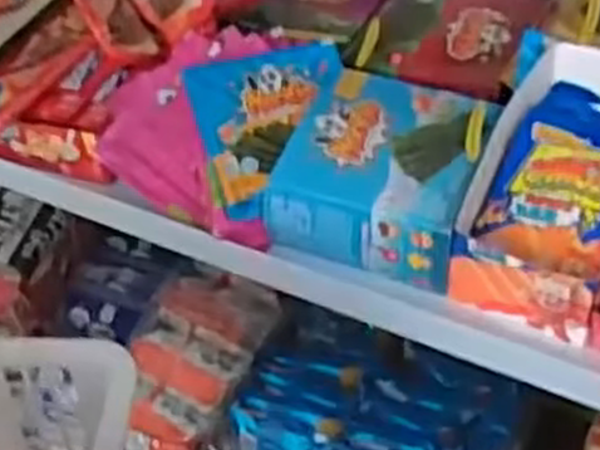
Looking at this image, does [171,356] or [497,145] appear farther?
[171,356]

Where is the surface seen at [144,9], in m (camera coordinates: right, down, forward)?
(-0.128, -0.178, 0.827)

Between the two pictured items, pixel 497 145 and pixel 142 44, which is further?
pixel 142 44

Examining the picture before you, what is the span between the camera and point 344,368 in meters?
0.872

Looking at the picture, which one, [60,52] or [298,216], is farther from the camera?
[60,52]

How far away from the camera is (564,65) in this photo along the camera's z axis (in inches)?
26.28

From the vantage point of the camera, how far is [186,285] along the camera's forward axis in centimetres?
89.2

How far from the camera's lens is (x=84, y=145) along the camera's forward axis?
739 mm

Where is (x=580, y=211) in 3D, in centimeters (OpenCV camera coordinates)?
(17.6, -0.8, 64.2)

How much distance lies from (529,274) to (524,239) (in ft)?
0.136

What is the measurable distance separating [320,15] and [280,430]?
0.345m

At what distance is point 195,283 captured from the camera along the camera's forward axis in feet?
2.931

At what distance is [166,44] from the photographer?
2.643 ft

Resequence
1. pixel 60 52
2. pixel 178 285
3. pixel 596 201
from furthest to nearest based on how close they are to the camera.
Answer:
pixel 178 285, pixel 60 52, pixel 596 201

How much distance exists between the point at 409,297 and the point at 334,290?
0.056m

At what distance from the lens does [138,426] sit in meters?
0.844

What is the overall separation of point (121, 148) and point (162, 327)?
208 mm

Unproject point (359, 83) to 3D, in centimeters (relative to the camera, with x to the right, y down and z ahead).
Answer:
(4.3, -10.2, 73.2)

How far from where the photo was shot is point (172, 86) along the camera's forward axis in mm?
742

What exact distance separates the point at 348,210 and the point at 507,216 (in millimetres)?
102

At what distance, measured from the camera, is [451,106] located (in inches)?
27.73

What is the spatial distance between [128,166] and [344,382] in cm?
28.0

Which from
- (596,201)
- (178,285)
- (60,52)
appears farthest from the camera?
(178,285)
